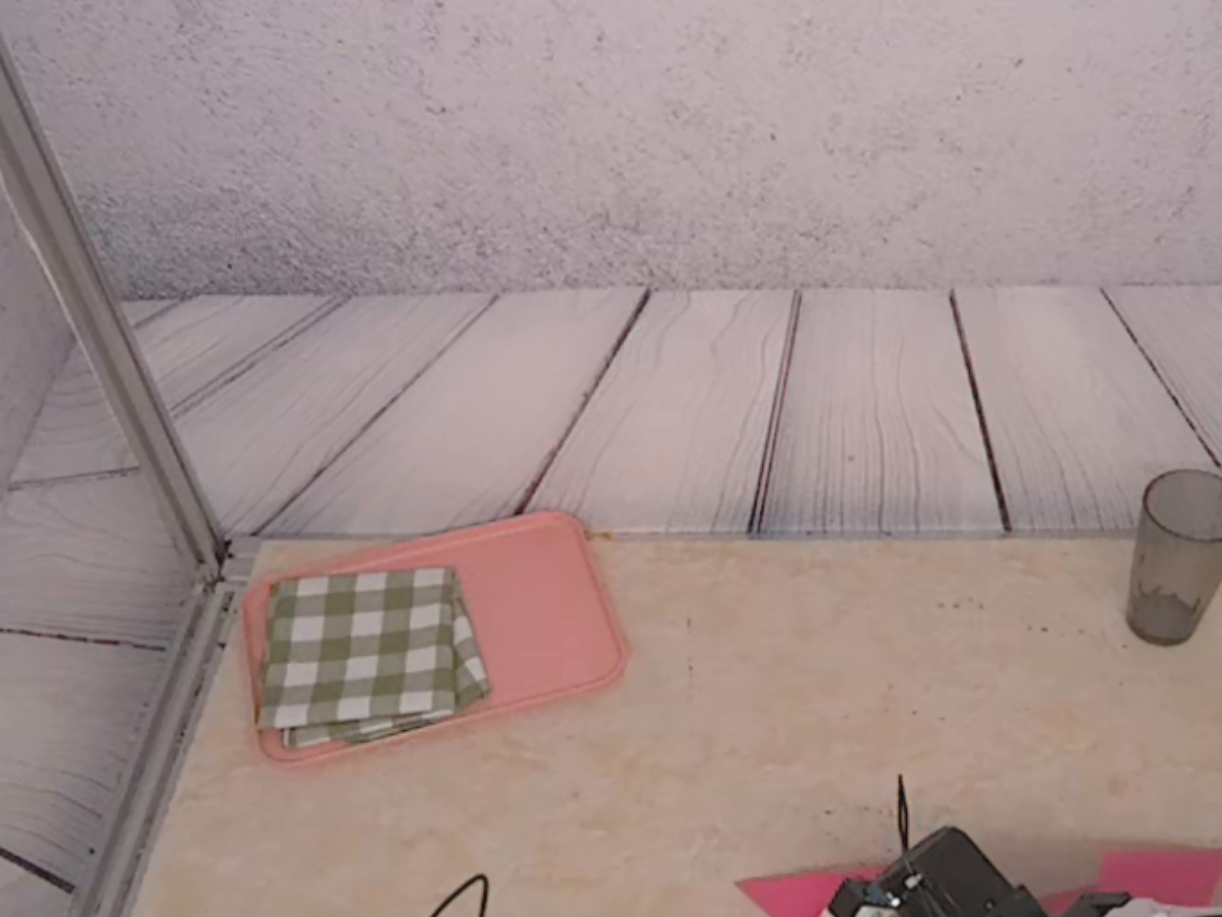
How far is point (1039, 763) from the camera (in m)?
1.082
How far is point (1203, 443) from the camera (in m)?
1.212
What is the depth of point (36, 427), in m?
1.010
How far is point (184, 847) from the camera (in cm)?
104.8
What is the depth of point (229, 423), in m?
1.181
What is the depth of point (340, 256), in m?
1.060
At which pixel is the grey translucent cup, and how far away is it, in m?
(1188, 533), 1.070 m
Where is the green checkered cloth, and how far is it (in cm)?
(345, 660), 113.9 cm
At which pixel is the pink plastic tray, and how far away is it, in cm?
(543, 590), 120.6 cm
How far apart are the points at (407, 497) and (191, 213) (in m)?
0.304
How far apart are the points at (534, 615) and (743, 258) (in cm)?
35.5
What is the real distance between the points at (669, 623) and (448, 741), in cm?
21.6
